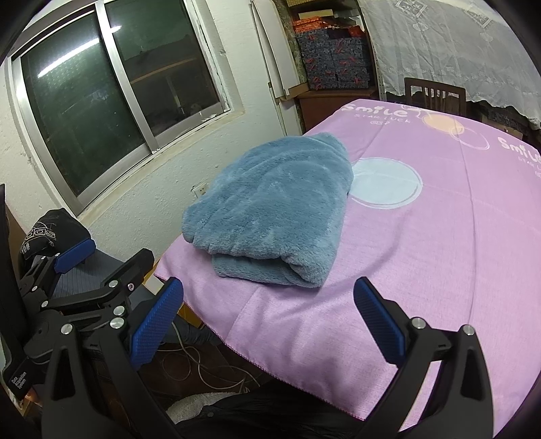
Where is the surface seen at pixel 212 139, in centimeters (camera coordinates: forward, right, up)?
(110.5, -31.9, 47.5)

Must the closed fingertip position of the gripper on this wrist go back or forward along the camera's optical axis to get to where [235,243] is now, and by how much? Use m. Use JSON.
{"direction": "forward", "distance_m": 0.084}

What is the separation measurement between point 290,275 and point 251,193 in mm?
102

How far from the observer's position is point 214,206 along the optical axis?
0.823 feet

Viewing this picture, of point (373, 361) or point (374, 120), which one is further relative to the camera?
point (374, 120)

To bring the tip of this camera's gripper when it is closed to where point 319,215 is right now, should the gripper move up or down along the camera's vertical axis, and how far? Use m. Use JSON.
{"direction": "up", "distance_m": 0.043}

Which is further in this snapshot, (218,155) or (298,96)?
(298,96)

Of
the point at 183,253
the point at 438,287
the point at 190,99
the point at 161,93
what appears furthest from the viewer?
the point at 190,99

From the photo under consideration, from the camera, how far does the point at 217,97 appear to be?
114.6 centimetres

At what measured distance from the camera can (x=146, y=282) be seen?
1.871 feet

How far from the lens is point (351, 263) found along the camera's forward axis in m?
0.224

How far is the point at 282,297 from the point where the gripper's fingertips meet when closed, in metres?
0.099

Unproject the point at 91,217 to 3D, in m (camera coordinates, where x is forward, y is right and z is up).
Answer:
(0.757, -0.870, 0.022)

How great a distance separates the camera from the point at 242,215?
219mm

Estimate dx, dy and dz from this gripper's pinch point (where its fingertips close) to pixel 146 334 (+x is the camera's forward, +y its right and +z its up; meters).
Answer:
(-0.066, -0.049, -0.007)

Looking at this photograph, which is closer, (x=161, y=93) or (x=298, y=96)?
(x=161, y=93)

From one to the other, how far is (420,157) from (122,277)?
50.0cm

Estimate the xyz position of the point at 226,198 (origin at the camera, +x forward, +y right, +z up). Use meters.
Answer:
(0.255, -0.051, 0.029)

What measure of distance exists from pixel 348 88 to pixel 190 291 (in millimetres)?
1602

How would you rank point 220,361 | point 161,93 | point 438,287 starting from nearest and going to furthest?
point 438,287 < point 220,361 < point 161,93

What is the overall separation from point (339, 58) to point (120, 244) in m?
1.820

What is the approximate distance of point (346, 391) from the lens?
5.07 inches

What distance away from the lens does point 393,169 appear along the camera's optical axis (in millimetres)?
330

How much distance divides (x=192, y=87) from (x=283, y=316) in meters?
1.302

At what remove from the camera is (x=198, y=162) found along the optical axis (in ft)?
3.577

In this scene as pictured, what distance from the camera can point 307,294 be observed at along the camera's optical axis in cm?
21.0

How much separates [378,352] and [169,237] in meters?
1.154
